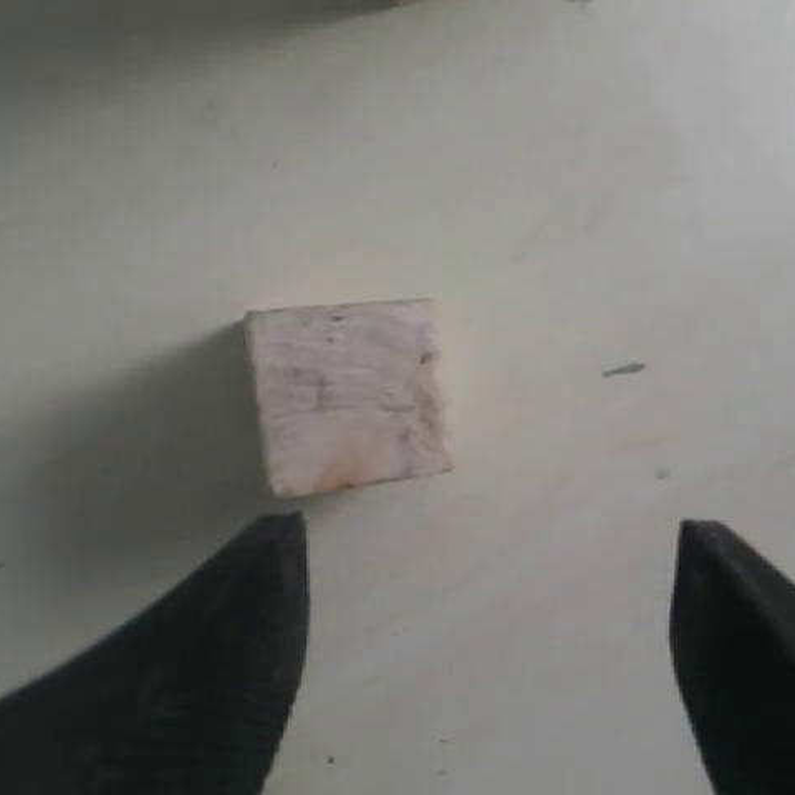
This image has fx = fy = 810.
> Would a 8 cm slot accommodate the smallest cube widthwise?
Yes
> How far does the camera sit from the smallest cube?
16.7 cm
